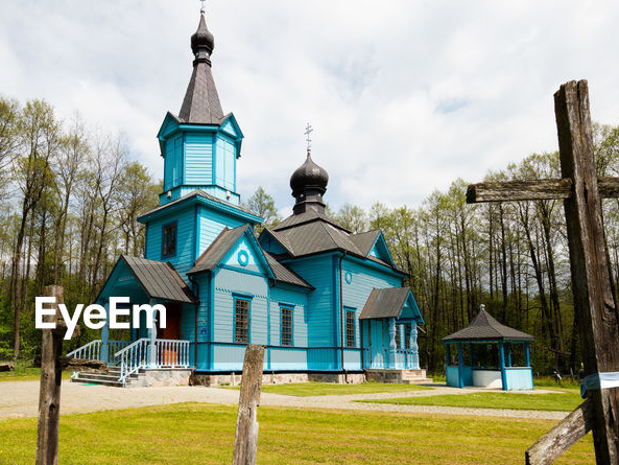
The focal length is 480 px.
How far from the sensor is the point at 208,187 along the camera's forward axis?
74.7 ft

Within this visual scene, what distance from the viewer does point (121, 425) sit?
27.7 feet

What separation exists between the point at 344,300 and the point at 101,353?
12.7m

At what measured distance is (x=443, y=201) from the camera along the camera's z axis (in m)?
41.1

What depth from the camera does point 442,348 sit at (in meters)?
41.0

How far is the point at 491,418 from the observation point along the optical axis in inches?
448

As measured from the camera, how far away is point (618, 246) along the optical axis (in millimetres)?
34246

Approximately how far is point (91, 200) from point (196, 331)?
59.5 ft

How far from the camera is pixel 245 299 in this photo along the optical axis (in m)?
20.9

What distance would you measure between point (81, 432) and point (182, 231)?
14.7 metres

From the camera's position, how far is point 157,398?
42.9 feet

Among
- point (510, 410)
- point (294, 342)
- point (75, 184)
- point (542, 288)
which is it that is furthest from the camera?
point (542, 288)

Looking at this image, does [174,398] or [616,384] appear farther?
[174,398]

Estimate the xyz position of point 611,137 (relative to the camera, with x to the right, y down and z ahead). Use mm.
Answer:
(15137, -4461, 31063)

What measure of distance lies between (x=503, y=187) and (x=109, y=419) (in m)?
8.92

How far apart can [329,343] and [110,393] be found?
1295 cm

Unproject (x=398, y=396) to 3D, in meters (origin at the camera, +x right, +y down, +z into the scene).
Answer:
(2.87, 5.83, 17.18)

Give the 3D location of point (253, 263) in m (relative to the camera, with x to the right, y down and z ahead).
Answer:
(-2.77, 1.51, 21.65)

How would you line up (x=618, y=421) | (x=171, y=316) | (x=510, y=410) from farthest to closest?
(x=171, y=316) > (x=510, y=410) > (x=618, y=421)

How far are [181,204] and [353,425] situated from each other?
574 inches

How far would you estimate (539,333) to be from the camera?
38.8 metres

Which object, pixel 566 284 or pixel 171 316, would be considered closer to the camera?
pixel 171 316

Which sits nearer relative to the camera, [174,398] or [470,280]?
[174,398]
